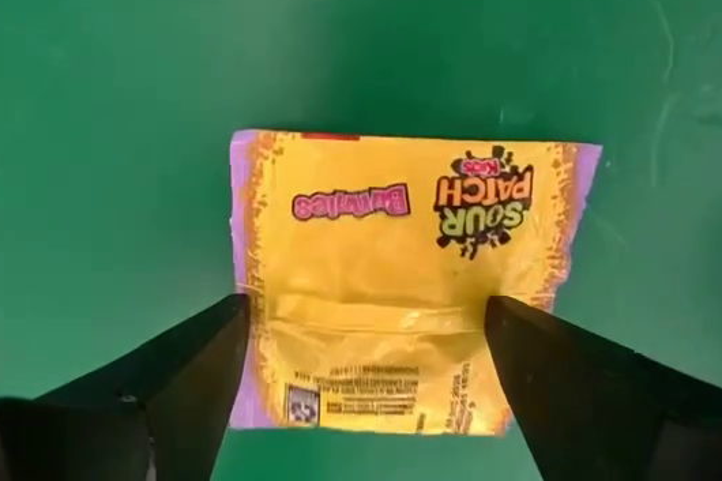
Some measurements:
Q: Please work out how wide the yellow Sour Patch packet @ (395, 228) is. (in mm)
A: It measures about 73 millimeters.
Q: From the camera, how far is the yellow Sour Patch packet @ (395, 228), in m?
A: Approximately 0.09 meters.
